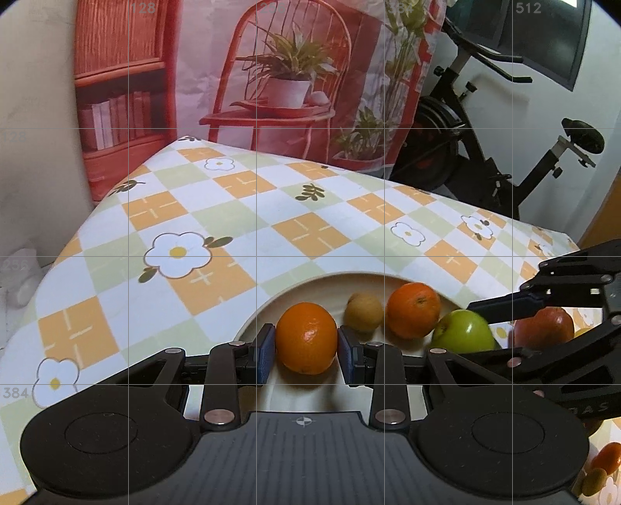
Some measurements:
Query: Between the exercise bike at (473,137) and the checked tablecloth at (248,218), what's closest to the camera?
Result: the checked tablecloth
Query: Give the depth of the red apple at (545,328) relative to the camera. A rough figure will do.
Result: around 0.17 m
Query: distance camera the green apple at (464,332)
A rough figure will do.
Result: around 0.16 m
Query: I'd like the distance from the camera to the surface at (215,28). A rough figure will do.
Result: around 0.44 m
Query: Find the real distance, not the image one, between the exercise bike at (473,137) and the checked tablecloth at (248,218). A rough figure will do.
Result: around 1.22 m
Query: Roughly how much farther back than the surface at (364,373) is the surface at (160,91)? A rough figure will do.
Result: around 0.36 m
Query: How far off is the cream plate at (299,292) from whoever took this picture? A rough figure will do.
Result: around 0.19 m
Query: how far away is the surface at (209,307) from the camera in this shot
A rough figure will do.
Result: around 0.19 m
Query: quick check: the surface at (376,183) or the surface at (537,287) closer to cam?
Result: the surface at (537,287)
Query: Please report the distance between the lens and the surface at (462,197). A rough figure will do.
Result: around 1.23 m
